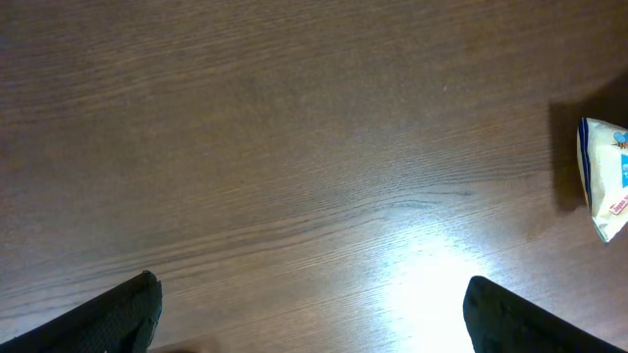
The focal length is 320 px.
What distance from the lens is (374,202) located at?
1.062 feet

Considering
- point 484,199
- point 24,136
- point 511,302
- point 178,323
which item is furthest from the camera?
point 484,199

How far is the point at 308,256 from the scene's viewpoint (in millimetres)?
323

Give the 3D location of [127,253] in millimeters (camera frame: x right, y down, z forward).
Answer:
(-173, 73, 297)

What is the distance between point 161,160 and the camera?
28.8 cm

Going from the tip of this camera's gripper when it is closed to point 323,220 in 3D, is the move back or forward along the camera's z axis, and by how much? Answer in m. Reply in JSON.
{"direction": "forward", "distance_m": 0.224}

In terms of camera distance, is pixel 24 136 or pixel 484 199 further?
pixel 484 199

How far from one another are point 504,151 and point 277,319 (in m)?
0.298

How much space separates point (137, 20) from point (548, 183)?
44.0 centimetres

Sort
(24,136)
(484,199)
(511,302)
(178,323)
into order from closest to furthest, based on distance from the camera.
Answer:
(511,302) → (24,136) → (178,323) → (484,199)

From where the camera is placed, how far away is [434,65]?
309 mm

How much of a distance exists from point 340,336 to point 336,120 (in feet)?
0.760

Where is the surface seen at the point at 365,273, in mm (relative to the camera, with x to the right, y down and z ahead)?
(57, 103, 335)

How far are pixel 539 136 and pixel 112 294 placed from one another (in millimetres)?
399

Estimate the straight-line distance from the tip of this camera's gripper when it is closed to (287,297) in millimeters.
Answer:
251

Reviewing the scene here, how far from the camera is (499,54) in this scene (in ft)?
1.040

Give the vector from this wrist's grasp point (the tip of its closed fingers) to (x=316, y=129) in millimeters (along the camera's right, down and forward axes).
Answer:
(5, -78, 209)

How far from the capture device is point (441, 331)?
361 millimetres

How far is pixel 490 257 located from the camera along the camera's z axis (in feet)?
1.163

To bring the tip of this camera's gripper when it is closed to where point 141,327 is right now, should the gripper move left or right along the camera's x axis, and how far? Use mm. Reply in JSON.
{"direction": "left", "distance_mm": 45}

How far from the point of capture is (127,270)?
0.300 m

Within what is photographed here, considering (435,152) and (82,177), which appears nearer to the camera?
(82,177)

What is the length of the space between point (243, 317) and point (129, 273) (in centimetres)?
11.9

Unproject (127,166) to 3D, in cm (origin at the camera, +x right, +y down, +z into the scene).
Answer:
(-16.6, -0.9, 28.5)

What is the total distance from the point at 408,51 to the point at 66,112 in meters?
0.312

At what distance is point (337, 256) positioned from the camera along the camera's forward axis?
328 millimetres

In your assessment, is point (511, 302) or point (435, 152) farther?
point (435, 152)
